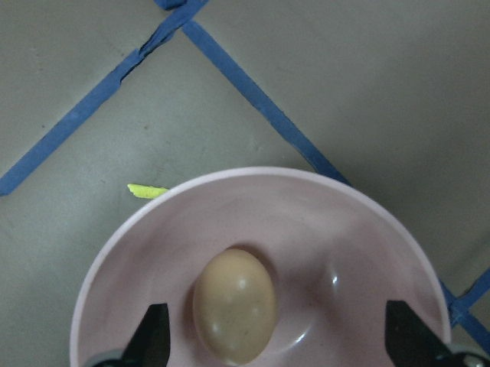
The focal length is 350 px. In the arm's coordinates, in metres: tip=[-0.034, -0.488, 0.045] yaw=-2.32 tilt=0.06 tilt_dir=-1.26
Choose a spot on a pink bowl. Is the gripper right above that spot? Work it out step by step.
Pink bowl: at (335, 252)
Where the gripper would land: (270, 297)
Gap right in the picture ≈ 0.036 m
Gap up in the picture ≈ 0.020 m
Picture right, in the arm's axes = (cos(yaw), sin(yaw)) = (cos(-2.32), sin(-2.32)) = (-0.681, -0.732)
Picture up, in the arm's axes = (-sin(yaw), cos(yaw)) = (0.732, -0.681)
Move = gap right · picture right + gap up · picture up = 0.036 · (-0.681, -0.732) + 0.020 · (0.732, -0.681) = (-0.010, -0.040) m
Goal = tip + move = (-0.034, -0.488) + (-0.010, -0.040) = (-0.044, -0.528) m
Distance to move = √((-0.010)² + (-0.040)²) = 0.041 m
Lined up (within 0.02 m)? 0.041 ≥ 0.02, so no
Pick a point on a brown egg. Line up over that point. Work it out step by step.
Brown egg: at (235, 313)
Where the gripper would land: (270, 297)
Gap right in the picture ≈ -0.018 m
Gap up in the picture ≈ -0.006 m
Picture right, in the arm's axes = (cos(yaw), sin(yaw)) = (cos(-2.32), sin(-2.32)) = (-0.681, -0.732)
Picture up, in the arm's axes = (-sin(yaw), cos(yaw)) = (0.732, -0.681)
Move = gap right · picture right + gap up · picture up = -0.018 · (-0.681, -0.732) + (-0.006) · (0.732, -0.681) = (0.008, 0.017) m
Goal = tip + move = (-0.034, -0.488) + (0.008, 0.017) = (-0.026, -0.471) m
Distance to move = √(0.008² + 0.017²) = 0.019 m
Lined up already (within 0.02 m)? 0.019 < 0.02, so yes
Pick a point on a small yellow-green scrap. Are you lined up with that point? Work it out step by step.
Small yellow-green scrap: at (142, 191)
Where the gripper would land: (270, 297)
Gap right in the picture ≈ -0.071 m
Gap up in the picture ≈ 0.051 m
Picture right, in the arm's axes = (cos(yaw), sin(yaw)) = (cos(-2.32), sin(-2.32)) = (-0.681, -0.732)
Picture up, in the arm's axes = (-sin(yaw), cos(yaw)) = (0.732, -0.681)
Move = gap right · picture right + gap up · picture up = -0.071 · (-0.681, -0.732) + 0.051 · (0.732, -0.681) = (0.086, 0.017) m
Goal = tip + move = (-0.034, -0.488) + (0.086, 0.017) = (0.052, -0.471) m
Distance to move = √(0.086² + 0.017²) = 0.088 m
Lined up (within 0.02 m)? 0.088 ≥ 0.02, so no
